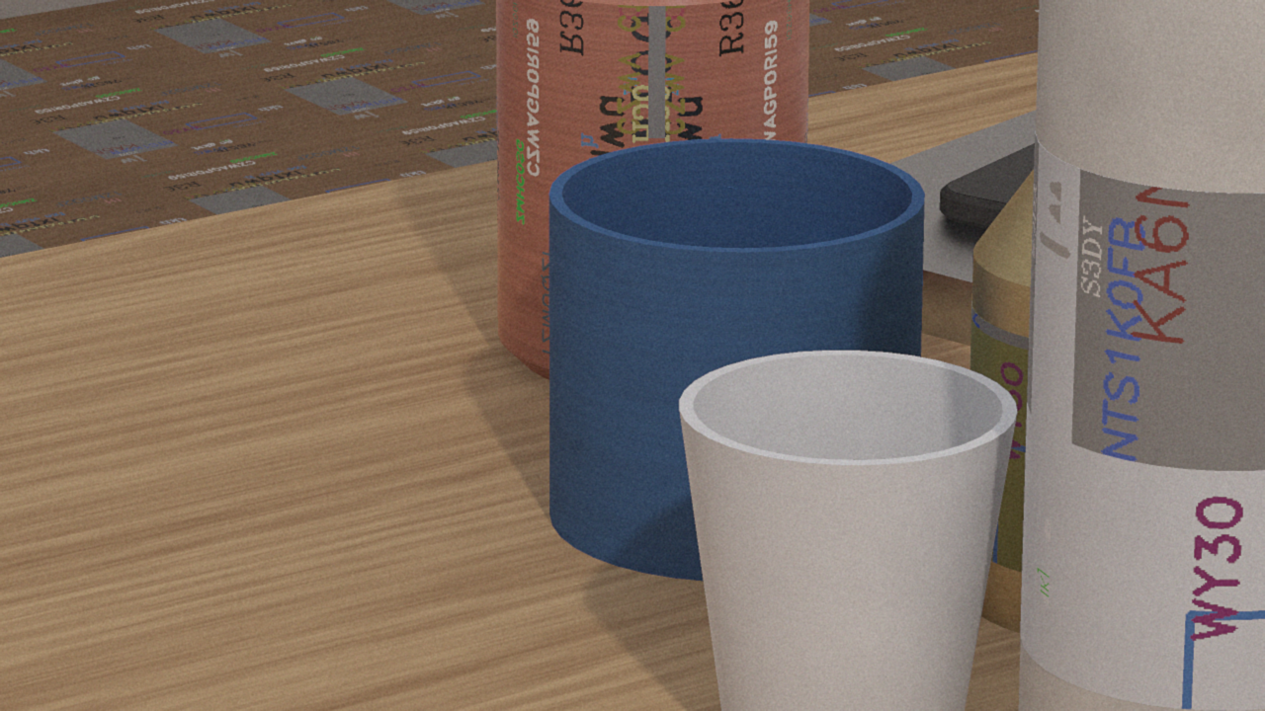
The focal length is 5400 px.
The point at (1027, 89) closer than the point at (1041, 258)? Reply YES or NO.
NO
dist the point at (90, 216) to the mug @ (704, 310)? I need it in meters. Tell me briefly.
Best guess: 2.56 meters.
Estimate the real-world distance between the point at (1027, 89) and the point at (944, 267). I need it in meters. Tell me briefly.
They're about 0.23 meters apart.
